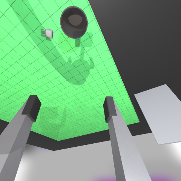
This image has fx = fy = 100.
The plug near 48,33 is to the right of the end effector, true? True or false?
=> false
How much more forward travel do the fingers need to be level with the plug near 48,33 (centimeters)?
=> 33.2
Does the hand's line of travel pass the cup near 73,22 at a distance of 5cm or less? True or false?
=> true
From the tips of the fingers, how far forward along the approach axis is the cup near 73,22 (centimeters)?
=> 35.3
